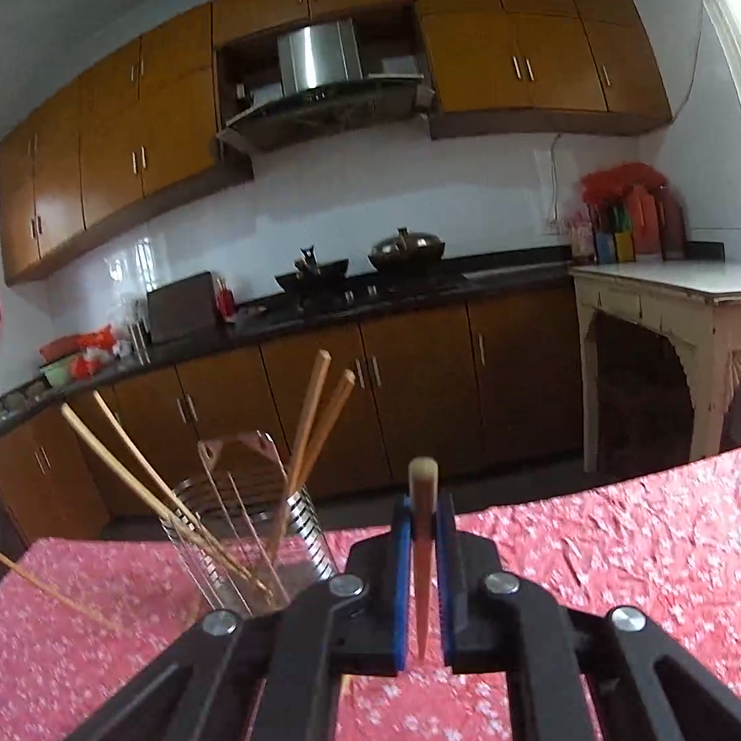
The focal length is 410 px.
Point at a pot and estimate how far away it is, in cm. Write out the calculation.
Location: (407, 252)
Endpoints: (371, 249), (443, 248)
Apparent span = √((443 − 371)² + (249 − 248)²) = 72 px
True span ≈ 28.4 cm
Depth = focal length × true span ÷ apparent span = 410 × 28.4 ÷ 72 = 161.7 cm
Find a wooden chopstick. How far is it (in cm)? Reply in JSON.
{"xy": [107, 624], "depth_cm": 32.0}
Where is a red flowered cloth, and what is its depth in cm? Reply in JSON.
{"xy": [714, 576], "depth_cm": 28.9}
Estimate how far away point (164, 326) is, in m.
1.795
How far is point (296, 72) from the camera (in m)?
1.230
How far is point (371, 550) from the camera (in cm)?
9.5
